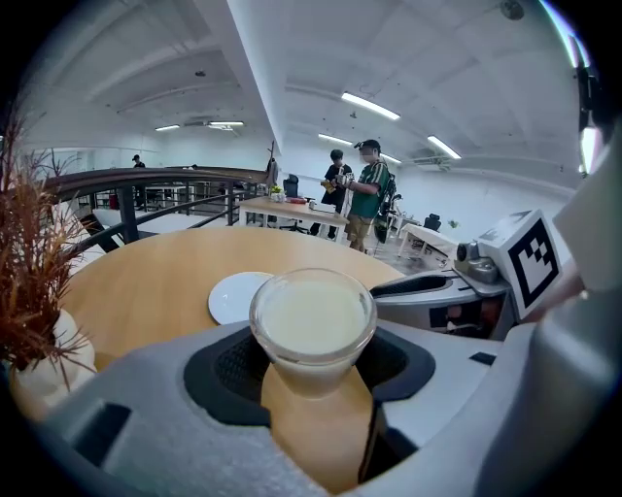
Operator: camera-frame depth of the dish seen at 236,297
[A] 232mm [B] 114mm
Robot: A
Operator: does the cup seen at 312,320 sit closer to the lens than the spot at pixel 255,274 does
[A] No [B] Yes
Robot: B
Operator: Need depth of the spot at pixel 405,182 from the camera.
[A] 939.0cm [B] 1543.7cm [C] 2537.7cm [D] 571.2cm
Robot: D
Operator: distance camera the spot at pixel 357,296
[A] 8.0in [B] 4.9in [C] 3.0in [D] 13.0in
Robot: C
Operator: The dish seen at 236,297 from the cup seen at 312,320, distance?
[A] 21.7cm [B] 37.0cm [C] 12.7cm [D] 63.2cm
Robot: A
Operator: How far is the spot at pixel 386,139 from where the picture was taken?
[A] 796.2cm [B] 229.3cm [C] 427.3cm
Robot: C
